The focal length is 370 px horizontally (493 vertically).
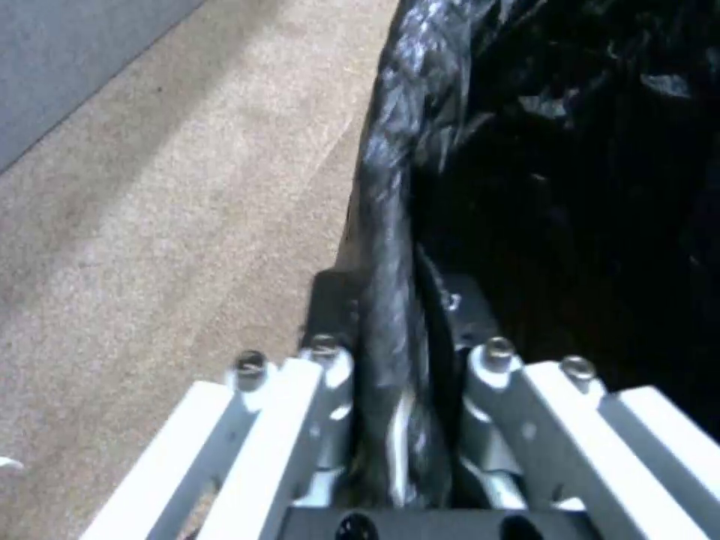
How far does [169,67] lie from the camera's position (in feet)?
1.300

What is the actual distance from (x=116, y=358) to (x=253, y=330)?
11.2cm

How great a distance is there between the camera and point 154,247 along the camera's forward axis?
1.092ft

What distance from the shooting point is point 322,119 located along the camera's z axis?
41.0 cm

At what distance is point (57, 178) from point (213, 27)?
20.4 centimetres

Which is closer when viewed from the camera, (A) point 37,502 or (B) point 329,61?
(A) point 37,502

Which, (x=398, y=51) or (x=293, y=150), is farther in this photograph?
(x=293, y=150)

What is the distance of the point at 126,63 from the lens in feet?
1.273

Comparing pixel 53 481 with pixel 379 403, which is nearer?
pixel 379 403

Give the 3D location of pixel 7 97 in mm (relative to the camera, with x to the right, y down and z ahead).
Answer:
(-344, -125, 351)

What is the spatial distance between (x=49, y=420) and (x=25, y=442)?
0.060ft

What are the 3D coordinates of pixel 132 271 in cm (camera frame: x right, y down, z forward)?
(-20.3, 0.2, 32.3)

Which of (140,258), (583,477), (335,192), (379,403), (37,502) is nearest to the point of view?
(583,477)

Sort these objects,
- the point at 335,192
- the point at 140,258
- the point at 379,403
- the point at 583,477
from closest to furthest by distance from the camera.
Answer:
the point at 583,477, the point at 379,403, the point at 140,258, the point at 335,192

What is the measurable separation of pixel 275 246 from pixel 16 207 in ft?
0.775

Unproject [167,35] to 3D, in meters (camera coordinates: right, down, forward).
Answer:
(-0.219, -0.200, 0.411)

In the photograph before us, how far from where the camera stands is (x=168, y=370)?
0.305m

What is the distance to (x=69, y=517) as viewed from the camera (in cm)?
26.5

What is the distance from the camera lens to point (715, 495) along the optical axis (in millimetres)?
57

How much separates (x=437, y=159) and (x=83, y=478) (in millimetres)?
320

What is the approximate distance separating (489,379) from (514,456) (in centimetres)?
1.4

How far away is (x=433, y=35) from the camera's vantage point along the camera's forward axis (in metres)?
0.118

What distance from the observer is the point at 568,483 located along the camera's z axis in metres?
0.064
